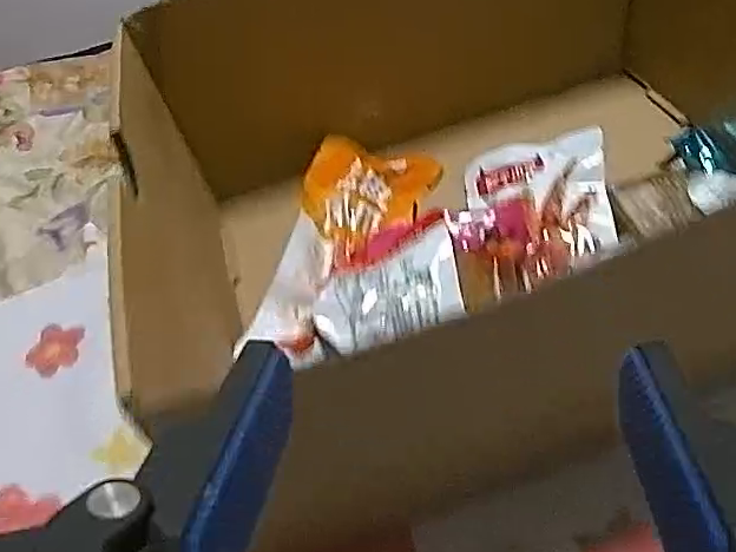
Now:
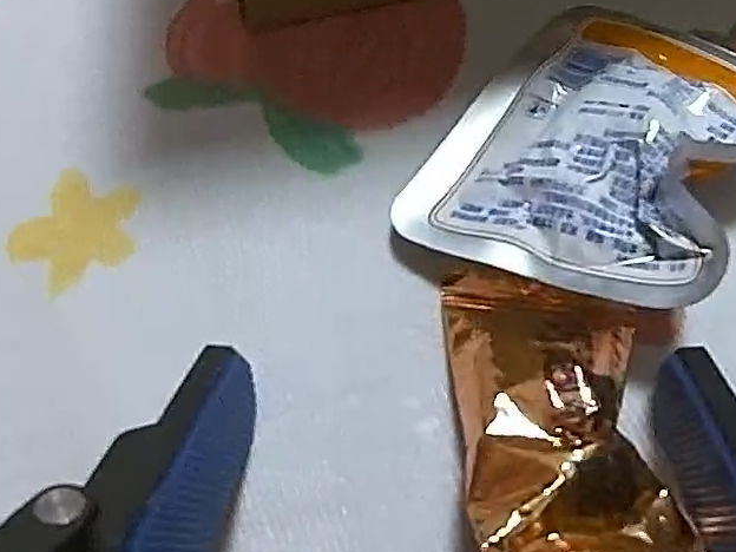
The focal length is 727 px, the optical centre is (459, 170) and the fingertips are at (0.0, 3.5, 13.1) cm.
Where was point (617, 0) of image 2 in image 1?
[527, 518]
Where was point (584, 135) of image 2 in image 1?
out of view
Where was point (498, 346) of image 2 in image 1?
out of view
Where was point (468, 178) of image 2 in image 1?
out of view
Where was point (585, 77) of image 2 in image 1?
out of view
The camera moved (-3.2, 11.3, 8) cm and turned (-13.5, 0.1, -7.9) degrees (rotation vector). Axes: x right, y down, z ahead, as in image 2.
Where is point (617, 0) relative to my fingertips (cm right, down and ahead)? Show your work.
Match in image 1: (527, 518)
Lens distortion: too large to triangulate
Estimated depth: about 18.6 cm
Right of the camera: about 4.2 cm
Down from the camera: about -4.5 cm
Offset = (right, down, depth) - fingertips = (4.2, -4.5, 18.6) - (0.0, 3.5, 13.1) = (4.2, -8.0, 5.5) cm
Between the fingers? no
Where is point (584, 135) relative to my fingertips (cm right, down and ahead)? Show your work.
Match in image 1: out of view, so can't triangulate
Estimated depth: about 13.9 cm
Right of the camera = (x - centre x) * depth / focal length = (584 - 459) * 13.9 / 727 = 2.4 cm
Down from the camera = (y - centre y) * depth / focal length = (135 - 170) * 13.9 / 727 = -0.7 cm
Offset = (right, down, depth) - fingertips = (2.4, -0.7, 13.9) - (0.0, 3.5, 13.1) = (2.4, -4.2, 0.8) cm
Between the fingers? no
